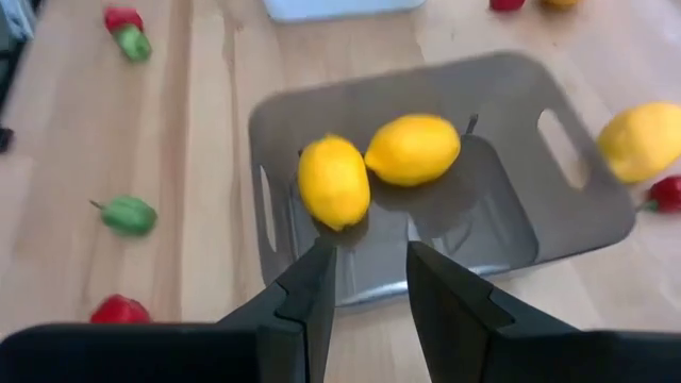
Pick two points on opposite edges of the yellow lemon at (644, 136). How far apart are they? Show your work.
True span ≈ 4.8 cm
Edges: (631, 109), (661, 170)
Apparent span = √((661 − 631)² + (170 − 109)²) = 68 px
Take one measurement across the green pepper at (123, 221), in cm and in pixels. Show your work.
True span ≈ 3.0 cm
Edges: (123, 196), (123, 235)
Apparent span = 235 − 196 = 39 px
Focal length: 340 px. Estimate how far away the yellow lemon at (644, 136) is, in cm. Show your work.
Depth = focal length × true span / apparent span = 340 × 4.8 / 68 = 24.0 cm
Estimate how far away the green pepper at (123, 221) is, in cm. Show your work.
Depth = focal length × true span / apparent span = 340 × 3.0 / 39 = 26.2 cm
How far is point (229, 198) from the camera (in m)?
0.284
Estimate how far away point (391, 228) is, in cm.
26.1
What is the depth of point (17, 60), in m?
0.379
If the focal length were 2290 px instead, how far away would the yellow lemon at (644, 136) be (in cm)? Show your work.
Depth = focal length × true span / apparent span = 2290 × 4.8 / 68 = 161.6 cm
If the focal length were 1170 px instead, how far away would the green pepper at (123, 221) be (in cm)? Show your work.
Depth = focal length × true span / apparent span = 1170 × 3.0 / 39 = 90.0 cm
